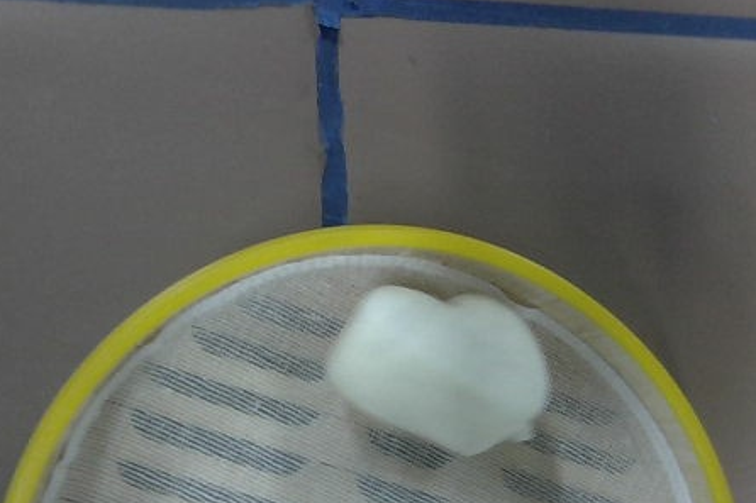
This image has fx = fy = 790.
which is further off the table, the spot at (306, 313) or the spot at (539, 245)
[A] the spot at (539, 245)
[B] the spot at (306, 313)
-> [B]
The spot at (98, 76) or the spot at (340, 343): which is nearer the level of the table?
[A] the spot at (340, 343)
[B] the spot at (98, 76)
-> [B]
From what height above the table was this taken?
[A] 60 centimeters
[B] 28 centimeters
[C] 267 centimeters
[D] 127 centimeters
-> [B]
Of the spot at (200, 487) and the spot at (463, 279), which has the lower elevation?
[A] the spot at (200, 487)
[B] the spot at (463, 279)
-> [A]
